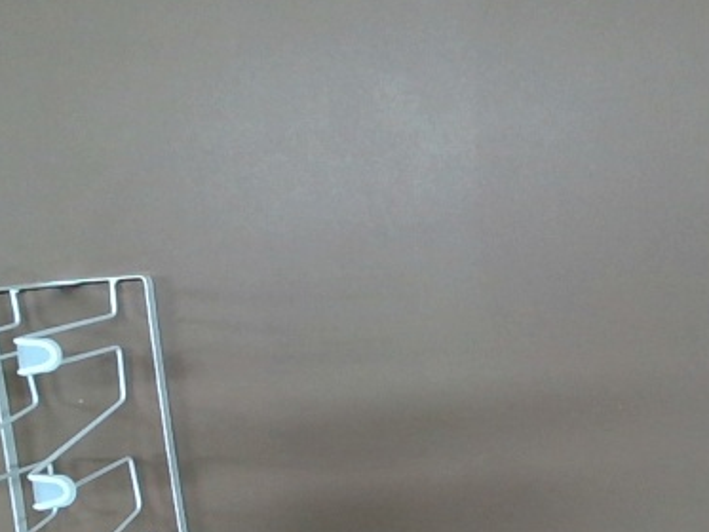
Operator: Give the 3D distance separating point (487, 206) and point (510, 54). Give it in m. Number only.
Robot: 0.110
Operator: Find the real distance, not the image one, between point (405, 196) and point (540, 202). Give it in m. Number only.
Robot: 0.101
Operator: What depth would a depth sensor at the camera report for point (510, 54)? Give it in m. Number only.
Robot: 0.548
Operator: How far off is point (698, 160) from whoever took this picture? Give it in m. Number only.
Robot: 0.542
